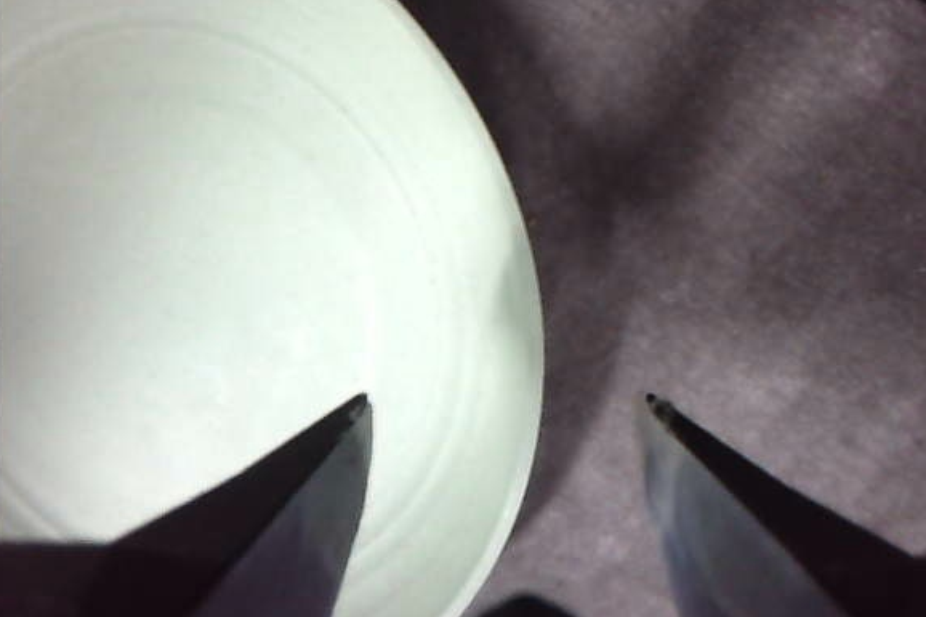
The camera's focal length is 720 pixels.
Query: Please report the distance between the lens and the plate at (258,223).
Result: ~18.0 cm
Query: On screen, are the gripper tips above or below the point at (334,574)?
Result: above
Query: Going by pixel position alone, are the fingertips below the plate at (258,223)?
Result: yes
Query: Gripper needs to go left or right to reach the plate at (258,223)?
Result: left
